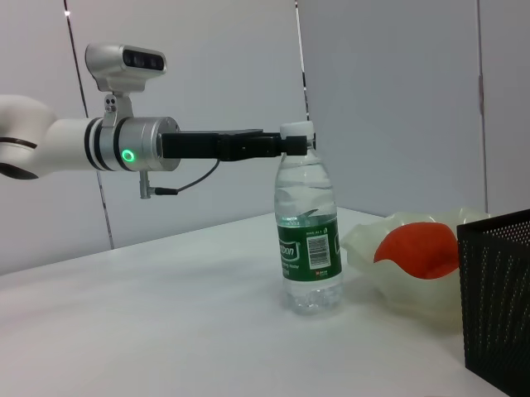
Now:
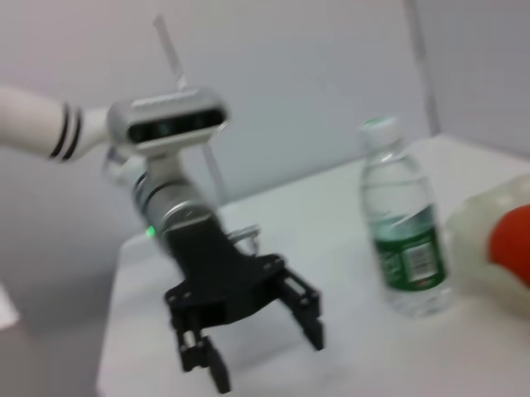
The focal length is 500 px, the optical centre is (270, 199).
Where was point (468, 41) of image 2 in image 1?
[346, 115]
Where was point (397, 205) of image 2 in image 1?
[304, 200]
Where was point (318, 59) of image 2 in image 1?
[217, 112]
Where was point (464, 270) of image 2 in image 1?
[347, 280]
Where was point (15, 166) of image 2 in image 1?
out of view
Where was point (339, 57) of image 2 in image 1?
[236, 115]
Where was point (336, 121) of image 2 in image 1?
[228, 171]
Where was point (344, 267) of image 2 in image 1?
[239, 279]
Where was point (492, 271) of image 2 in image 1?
[378, 259]
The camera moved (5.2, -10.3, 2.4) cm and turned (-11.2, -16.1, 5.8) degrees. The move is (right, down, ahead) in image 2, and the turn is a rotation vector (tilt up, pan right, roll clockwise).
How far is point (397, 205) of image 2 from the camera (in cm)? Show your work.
In image 1: (304, 200)
Lens distortion: small
Corrected for the turn = (304, 200) rotated by (11.2, 16.1, -5.8) degrees = (449, 86)
Parallax in y = 86 - 205 = -119 px
Pixels from centre = 86 - 199 = -113 px
Depth = (focal length * move down - pixels from centre * move ahead) / parallax = (500 * (-10.3) - (-113) * 2.4) / (-119) = (-5150 - (-271.2)) / (-119) = -4878.8 / (-119) = 41.0 cm
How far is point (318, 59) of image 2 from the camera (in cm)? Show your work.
In image 1: (217, 112)
Lens distortion: small
Corrected for the turn = (217, 112) rotated by (11.2, 16.1, -5.8) degrees = (345, 4)
Parallax in y = 4 - 59 = -55 px
Pixels from centre = 4 - 199 = -195 px
Depth = (focal length * move down - pixels from centre * move ahead) / parallax = (500 * (-10.3) - (-195) * 2.4) / (-55) = (-5150 - (-468)) / (-55) = -4682 / (-55) = 85.1 cm
